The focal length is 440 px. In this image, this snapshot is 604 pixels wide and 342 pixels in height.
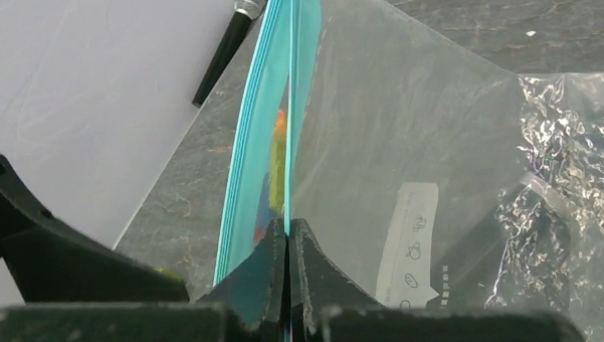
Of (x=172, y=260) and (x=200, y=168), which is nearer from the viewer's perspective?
(x=172, y=260)

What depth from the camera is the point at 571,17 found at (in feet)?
1.282

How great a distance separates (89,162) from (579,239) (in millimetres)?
644

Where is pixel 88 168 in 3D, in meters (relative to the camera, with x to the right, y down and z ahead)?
(-0.333, -0.004, 0.670)

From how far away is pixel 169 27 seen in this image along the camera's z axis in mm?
724

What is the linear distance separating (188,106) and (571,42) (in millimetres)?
589

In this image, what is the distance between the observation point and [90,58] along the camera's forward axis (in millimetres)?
645

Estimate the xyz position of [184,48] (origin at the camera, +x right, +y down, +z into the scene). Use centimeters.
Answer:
(-20.4, -21.1, 75.1)

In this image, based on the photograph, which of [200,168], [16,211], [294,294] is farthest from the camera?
[200,168]

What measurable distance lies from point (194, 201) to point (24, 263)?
374mm

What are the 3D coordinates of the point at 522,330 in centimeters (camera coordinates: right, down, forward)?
(1.7, 1.2, 3.3)

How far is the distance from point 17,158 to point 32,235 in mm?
487

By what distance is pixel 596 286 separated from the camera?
26.9cm

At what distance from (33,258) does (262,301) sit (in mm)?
174

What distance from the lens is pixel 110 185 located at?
698mm

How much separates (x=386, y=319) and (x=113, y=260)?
0.199 m

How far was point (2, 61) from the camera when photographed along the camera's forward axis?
1.862ft

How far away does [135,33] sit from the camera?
0.685 metres

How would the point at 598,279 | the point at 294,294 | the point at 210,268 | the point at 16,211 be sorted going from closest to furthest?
the point at 294,294 → the point at 16,211 → the point at 598,279 → the point at 210,268

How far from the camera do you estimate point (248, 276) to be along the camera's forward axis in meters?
0.093

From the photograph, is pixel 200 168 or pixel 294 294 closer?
pixel 294 294

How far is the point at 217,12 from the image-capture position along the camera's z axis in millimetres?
782

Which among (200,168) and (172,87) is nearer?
(200,168)
